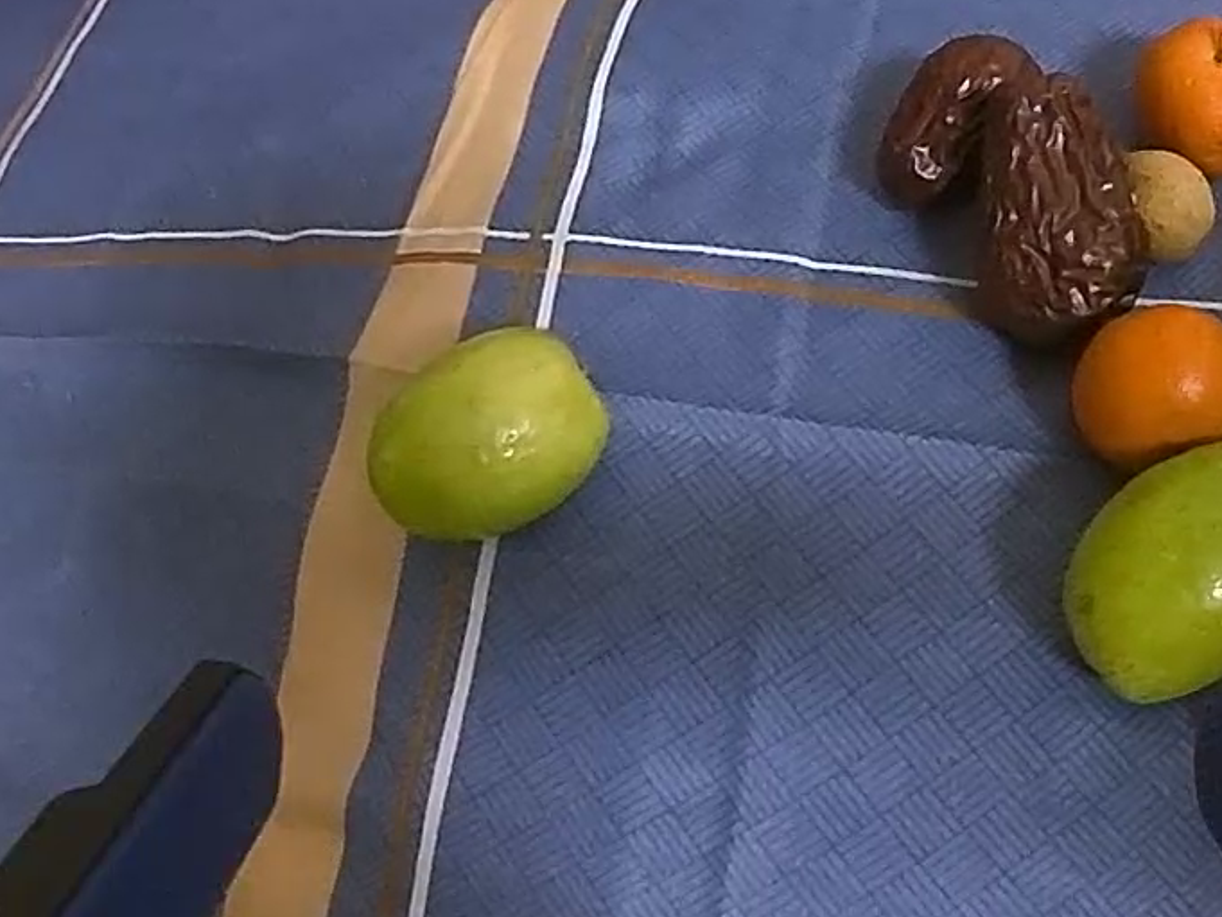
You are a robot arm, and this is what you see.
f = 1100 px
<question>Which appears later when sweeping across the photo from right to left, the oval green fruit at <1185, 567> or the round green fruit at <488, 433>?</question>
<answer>the round green fruit</answer>
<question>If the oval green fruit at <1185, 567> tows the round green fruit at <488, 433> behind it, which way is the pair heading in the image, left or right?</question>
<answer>right</answer>
